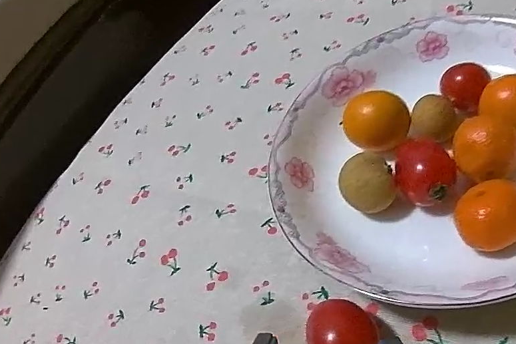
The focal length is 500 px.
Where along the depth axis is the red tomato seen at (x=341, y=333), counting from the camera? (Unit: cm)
20.2 cm.
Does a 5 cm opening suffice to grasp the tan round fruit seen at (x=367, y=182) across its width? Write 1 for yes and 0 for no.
1
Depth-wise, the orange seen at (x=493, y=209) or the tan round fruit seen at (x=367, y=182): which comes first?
The orange.
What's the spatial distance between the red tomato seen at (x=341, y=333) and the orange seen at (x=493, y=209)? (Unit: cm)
8.2 cm.
